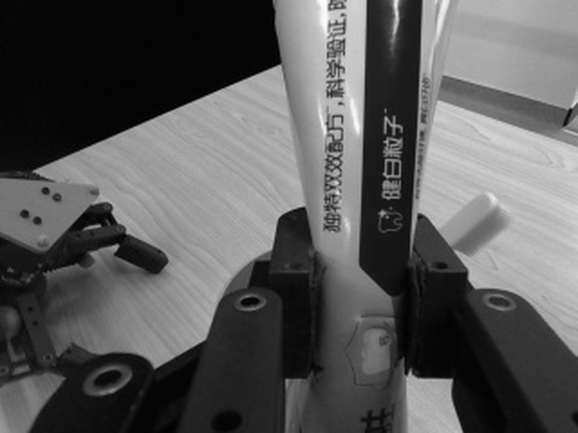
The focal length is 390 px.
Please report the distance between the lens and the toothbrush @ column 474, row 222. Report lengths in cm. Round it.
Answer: 15 cm
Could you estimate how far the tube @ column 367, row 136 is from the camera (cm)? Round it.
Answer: 7 cm
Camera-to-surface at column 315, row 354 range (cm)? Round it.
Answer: 8 cm
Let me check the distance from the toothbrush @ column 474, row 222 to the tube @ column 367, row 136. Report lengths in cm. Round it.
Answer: 10 cm
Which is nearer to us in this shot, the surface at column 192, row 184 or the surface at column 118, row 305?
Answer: the surface at column 118, row 305
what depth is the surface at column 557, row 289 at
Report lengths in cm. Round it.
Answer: 28 cm
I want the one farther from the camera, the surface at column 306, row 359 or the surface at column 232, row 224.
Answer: the surface at column 232, row 224
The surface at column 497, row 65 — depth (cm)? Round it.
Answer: 150 cm
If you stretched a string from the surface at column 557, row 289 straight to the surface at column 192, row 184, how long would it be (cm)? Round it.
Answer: 36 cm
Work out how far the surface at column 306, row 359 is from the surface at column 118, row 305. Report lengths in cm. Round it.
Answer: 29 cm
